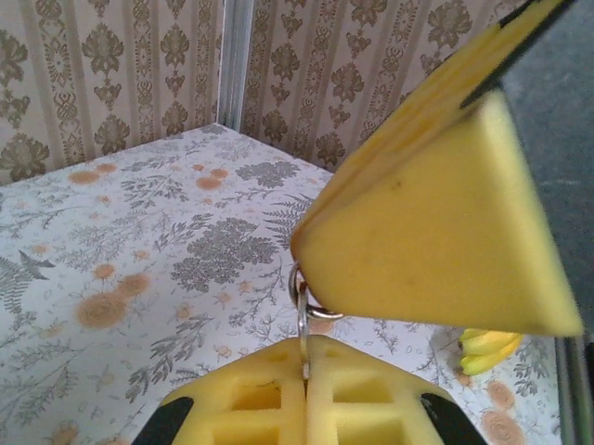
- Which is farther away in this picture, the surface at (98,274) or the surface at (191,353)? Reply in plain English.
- The surface at (98,274), it's more distant.
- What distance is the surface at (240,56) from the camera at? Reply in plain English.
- 758 millimeters or so.
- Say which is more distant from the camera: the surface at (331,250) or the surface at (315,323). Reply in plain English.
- Looks like the surface at (315,323).
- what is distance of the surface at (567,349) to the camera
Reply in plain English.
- Close to 434 millimeters.
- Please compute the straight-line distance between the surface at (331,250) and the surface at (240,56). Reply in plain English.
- My estimate is 794 millimeters.
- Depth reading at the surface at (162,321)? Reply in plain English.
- Estimated at 360 millimeters.
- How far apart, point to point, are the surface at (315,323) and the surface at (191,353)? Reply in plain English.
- Best guess: 133 millimeters.
